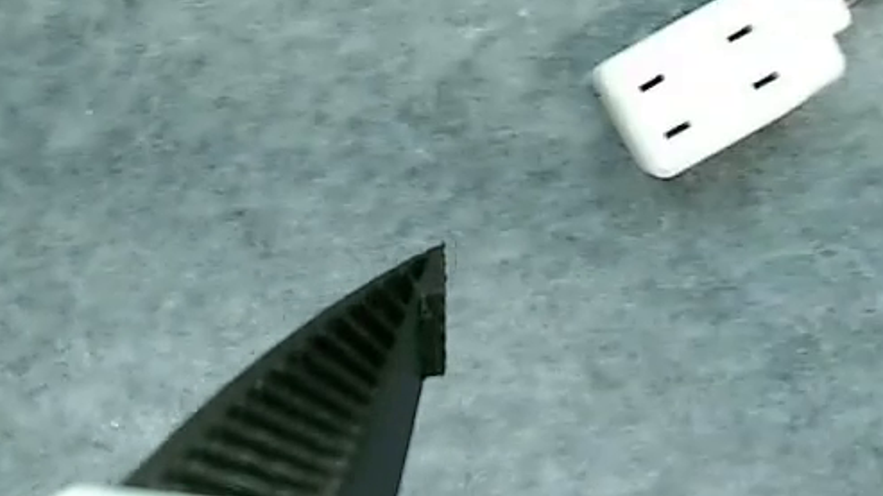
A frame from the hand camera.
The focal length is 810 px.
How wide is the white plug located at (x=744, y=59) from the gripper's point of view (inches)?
1.1 in
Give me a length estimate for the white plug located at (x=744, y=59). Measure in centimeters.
5.8 cm
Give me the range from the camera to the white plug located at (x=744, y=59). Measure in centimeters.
17.6 cm
